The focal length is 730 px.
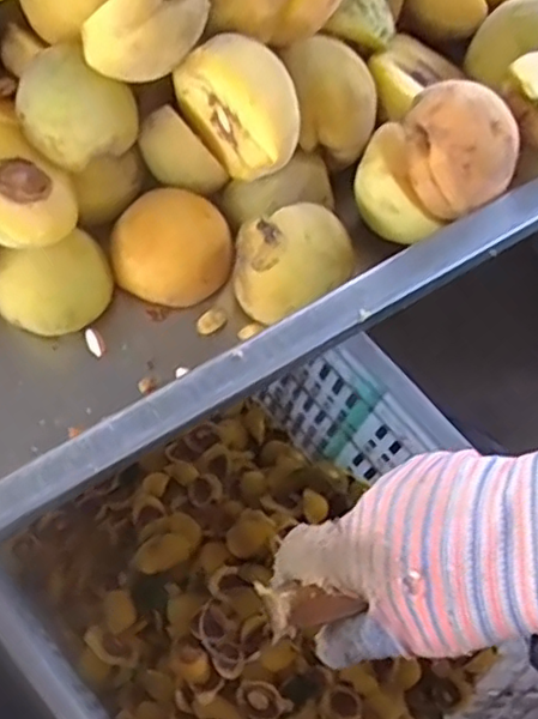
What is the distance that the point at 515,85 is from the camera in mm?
443

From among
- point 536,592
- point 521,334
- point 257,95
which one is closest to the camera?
point 536,592

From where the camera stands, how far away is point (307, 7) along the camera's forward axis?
41.3 centimetres

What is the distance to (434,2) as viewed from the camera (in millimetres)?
508

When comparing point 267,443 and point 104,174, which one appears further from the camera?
point 267,443

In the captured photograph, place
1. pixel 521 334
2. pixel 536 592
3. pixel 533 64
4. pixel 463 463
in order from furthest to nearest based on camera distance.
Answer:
pixel 521 334, pixel 533 64, pixel 463 463, pixel 536 592

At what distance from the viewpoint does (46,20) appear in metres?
0.415

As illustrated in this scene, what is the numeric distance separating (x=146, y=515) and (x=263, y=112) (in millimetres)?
424

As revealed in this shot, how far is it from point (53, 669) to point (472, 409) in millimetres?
669

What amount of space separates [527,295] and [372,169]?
585 millimetres

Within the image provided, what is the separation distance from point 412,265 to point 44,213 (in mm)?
192

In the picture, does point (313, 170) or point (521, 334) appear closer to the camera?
point (313, 170)

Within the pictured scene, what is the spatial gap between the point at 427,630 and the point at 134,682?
404mm

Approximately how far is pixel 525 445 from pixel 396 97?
0.606 meters

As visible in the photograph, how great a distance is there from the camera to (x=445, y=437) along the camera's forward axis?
0.571m

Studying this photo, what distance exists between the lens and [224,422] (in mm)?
741

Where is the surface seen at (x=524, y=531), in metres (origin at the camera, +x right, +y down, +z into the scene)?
(0.097, 0.068, 0.285)

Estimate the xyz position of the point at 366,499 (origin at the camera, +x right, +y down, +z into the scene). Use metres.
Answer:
(0.045, 0.068, 0.348)

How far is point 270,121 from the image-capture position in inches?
15.52

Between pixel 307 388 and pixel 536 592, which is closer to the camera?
pixel 536 592

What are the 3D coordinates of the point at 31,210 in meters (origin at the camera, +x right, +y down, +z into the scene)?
(-0.121, -0.073, 0.382)

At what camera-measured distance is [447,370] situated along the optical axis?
98.8 centimetres

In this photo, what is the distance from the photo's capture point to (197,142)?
1.398 ft
